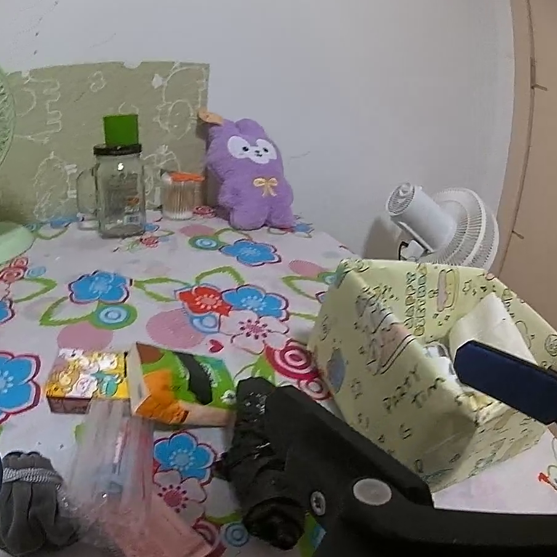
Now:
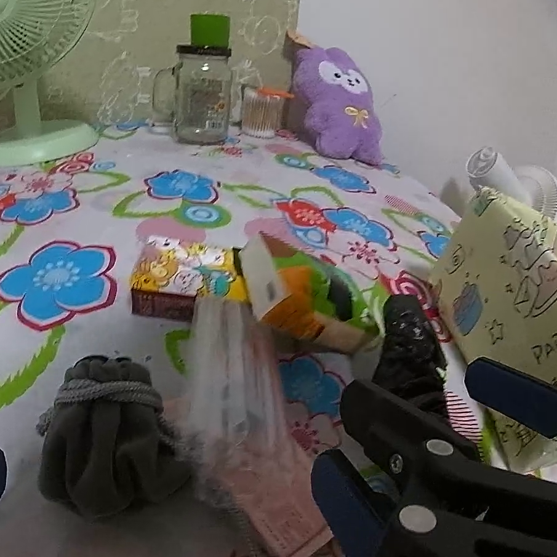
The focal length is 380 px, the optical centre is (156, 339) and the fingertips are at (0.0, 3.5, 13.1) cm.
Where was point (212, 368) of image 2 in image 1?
[90, 454]
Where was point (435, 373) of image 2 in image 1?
[275, 440]
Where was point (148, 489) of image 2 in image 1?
[51, 536]
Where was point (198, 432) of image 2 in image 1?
[72, 499]
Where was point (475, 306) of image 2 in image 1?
[340, 368]
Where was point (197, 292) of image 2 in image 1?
[92, 394]
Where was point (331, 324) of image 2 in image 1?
[194, 408]
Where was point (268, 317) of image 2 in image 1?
[140, 411]
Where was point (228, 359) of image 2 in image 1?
[103, 446]
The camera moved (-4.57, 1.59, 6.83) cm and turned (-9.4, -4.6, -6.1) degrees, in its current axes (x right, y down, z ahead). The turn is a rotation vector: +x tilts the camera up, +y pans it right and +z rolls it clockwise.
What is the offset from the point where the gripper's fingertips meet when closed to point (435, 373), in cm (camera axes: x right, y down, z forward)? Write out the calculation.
Match in image 1: (275, 440)
Lens distortion: too large to triangulate
Depth ≈ 14.3 cm
Right of the camera ≈ 13.1 cm
Down from the camera ≈ 1.6 cm
From the fingertips = (right, down, depth) − fingertips = (13.1, 1.6, 14.3) − (0.0, 3.5, 13.1) = (13.1, -1.9, 1.2) cm
Between the fingers? no
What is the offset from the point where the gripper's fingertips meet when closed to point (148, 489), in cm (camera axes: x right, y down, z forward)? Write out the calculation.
Match in image 1: (51, 536)
Lens distortion: too large to triangulate
Depth ≈ 11.9 cm
Right of the camera ≈ -0.3 cm
Down from the camera ≈ 5.0 cm
From the fingertips = (right, down, depth) − fingertips = (-0.3, 5.0, 11.9) − (0.0, 3.5, 13.1) = (-0.3, 1.5, -1.2) cm
Between the fingers? maybe
